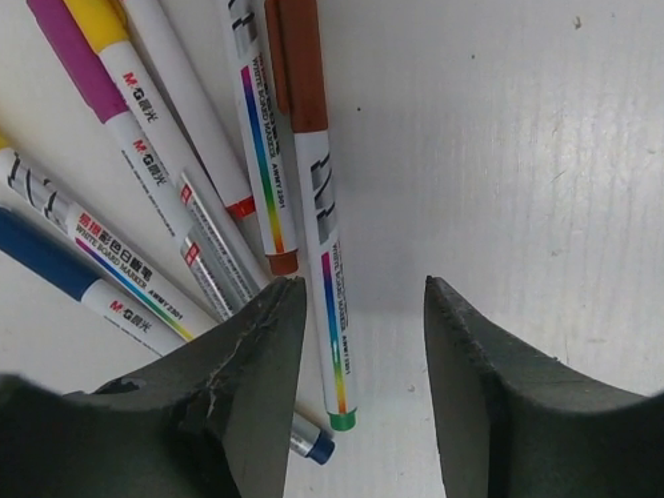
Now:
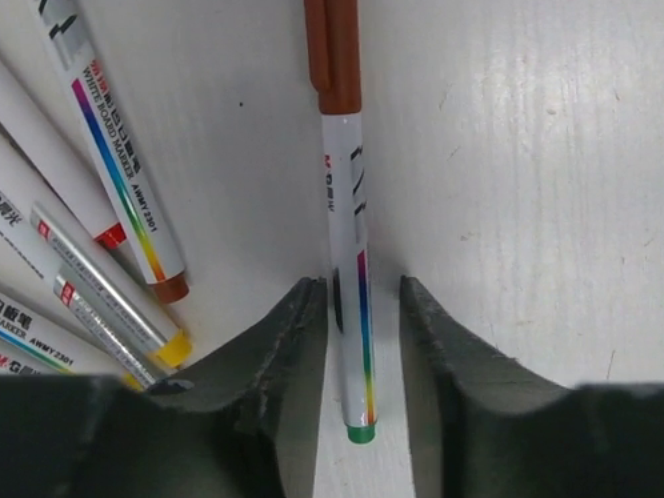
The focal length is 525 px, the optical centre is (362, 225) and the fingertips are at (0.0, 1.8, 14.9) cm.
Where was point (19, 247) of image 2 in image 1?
[159, 205]
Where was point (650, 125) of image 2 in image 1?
out of view
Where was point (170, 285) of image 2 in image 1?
[282, 259]
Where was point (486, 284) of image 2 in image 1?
[567, 299]
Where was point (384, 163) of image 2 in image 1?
[494, 178]
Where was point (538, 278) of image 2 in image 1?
[616, 301]
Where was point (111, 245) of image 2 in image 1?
[238, 216]
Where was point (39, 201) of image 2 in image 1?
[187, 168]
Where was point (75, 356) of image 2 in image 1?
[185, 312]
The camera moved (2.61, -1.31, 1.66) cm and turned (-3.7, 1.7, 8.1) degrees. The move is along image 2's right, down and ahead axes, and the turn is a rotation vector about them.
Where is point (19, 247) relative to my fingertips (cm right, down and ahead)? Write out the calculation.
In image 1: (159, 205)
Lens distortion: small
Corrected for the turn = (159, 205) rotated by (3.7, -1.7, -8.1) degrees = (137, 201)
Parallax in x = 137 - 19 = 118 px
Pixels from centre = 137 - 362 = -225 px
Depth = (focal length * move right - pixels from centre * move ahead) / parallax = (525 * 2.61 - (-225) * 1.66) / 118 = (1370.25 - (-373.5)) / 118 = 1743.75 / 118 = 14.8 cm
Right of the camera = (x - centre x) * depth / focal length = (19 - 362) * 14.8 / 525 = -9.7 cm
Down from the camera = (y - centre y) * depth / focal length = (247 - 225) * 14.8 / 525 = 0.6 cm
From the fingertips = (right, down, depth) - fingertips = (-9.7, 0.6, 14.8) - (0.0, 1.8, 14.9) = (-9.7, -1.2, -0.1) cm
Between the fingers? no
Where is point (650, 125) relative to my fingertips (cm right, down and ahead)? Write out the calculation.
In image 1: out of view, so can't triangulate
Depth by eye ~ 13.4 cm
Right of the camera = (x - centre x) * depth / focal length = (650 - 362) * 13.4 / 525 = 7.4 cm
Down from the camera = (y - centre y) * depth / focal length = (125 - 225) * 13.4 / 525 = -2.6 cm
From the fingertips = (right, down, depth) - fingertips = (7.4, -2.6, 13.4) - (0.0, 1.8, 14.9) = (7.4, -4.4, -1.5) cm
Between the fingers? no
